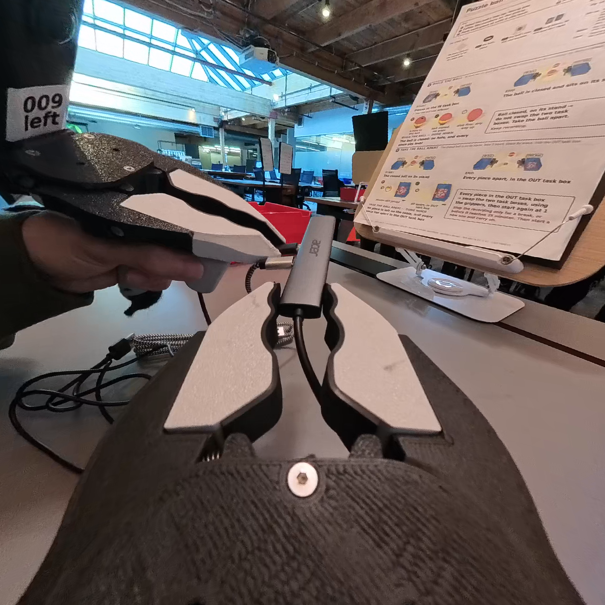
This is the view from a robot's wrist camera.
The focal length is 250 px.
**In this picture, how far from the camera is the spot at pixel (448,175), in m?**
0.387

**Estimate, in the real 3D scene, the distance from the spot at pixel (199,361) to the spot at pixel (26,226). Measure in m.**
0.170

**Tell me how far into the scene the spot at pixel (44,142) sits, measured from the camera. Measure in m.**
0.143

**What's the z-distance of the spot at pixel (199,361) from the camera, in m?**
0.081

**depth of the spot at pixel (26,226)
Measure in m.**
0.156

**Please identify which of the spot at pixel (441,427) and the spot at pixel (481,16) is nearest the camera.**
spot at pixel (441,427)

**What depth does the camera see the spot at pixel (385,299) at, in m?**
0.435

